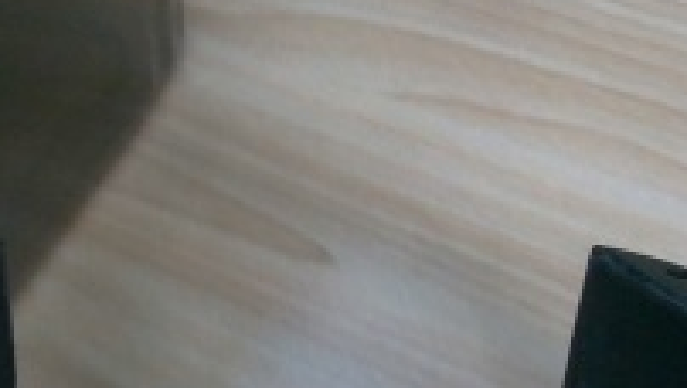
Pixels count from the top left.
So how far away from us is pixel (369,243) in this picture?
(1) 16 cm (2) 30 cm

(1) 16 cm

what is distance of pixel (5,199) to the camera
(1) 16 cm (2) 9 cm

(1) 16 cm

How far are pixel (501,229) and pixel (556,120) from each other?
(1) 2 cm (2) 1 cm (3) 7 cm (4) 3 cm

(4) 3 cm

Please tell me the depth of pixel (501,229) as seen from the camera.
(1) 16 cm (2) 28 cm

(1) 16 cm

